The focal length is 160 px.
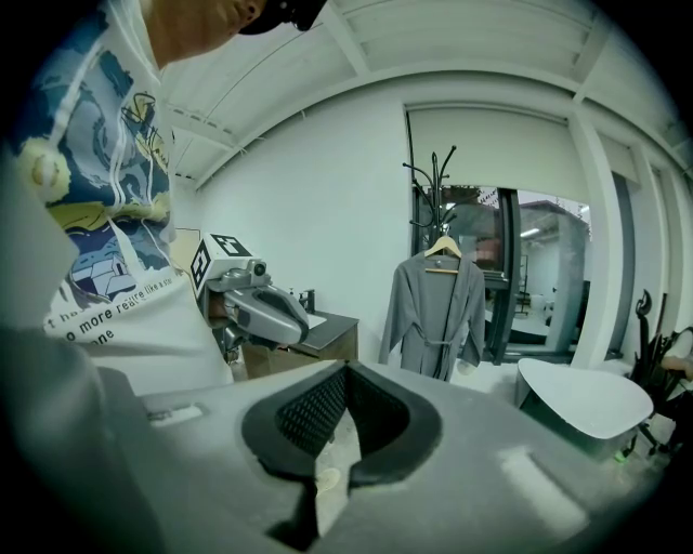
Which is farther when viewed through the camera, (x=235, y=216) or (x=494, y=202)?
(x=235, y=216)

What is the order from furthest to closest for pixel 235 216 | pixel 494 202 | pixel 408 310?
pixel 235 216
pixel 494 202
pixel 408 310

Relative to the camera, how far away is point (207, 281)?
0.156 m

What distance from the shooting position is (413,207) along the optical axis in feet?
3.343

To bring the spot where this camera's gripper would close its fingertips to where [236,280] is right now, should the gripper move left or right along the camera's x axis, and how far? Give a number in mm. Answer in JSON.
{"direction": "left", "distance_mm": 133}

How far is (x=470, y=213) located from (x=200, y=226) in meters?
3.653

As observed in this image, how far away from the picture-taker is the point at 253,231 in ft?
4.861

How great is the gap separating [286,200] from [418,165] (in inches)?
42.57

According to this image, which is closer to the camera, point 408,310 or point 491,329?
point 408,310

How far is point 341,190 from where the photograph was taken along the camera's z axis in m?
1.059

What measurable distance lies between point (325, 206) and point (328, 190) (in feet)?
0.382

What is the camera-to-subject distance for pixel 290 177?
1.253 meters

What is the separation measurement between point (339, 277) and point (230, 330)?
0.918 meters

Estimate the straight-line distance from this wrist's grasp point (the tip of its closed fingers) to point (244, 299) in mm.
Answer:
133

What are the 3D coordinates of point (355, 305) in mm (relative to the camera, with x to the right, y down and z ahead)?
(49, 197, 1061)

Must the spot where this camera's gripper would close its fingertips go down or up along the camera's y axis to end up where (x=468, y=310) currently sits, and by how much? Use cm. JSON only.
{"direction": "down", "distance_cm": 10.0}

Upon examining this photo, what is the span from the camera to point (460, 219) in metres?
0.995

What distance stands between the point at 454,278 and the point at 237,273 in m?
0.761

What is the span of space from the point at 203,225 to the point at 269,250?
1.973 m

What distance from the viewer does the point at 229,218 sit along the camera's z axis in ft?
5.617

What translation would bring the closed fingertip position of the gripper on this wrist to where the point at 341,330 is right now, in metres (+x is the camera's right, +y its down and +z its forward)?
(-0.030, 0.255, 0.782)

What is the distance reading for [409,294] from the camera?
0.644m

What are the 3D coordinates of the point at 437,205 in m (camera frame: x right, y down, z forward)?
(0.408, -0.323, 0.656)

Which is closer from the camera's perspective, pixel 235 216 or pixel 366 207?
pixel 366 207

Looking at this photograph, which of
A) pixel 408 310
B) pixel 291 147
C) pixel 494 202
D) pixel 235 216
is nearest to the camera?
pixel 408 310

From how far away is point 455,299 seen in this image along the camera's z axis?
0.637 m

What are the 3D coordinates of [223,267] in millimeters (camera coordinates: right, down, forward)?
(-151, -10, 171)
